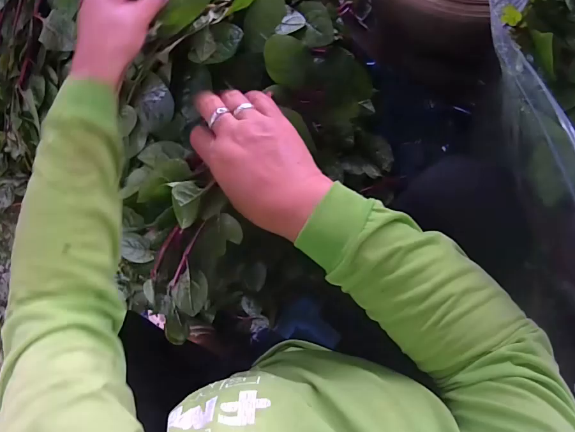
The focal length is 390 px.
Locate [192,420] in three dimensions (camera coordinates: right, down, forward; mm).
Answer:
(-68, 158, 266)

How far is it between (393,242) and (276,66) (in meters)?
0.267

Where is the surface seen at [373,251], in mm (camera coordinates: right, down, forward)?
(67, 26, 295)

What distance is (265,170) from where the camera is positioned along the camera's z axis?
0.320m

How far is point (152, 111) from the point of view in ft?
1.548

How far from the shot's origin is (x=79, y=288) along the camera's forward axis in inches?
11.39

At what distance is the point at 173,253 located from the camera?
1.330 feet

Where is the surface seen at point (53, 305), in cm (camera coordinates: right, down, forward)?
(-18.5, 7.1, 26.7)

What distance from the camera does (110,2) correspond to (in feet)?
0.943

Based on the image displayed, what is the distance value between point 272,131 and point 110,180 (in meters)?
0.150

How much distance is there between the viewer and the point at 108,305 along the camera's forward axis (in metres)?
0.320

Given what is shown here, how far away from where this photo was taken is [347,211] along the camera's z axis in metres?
0.304

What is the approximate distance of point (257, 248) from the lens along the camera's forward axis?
0.657m

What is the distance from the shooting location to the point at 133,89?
1.531ft

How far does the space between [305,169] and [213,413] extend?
8.29 inches
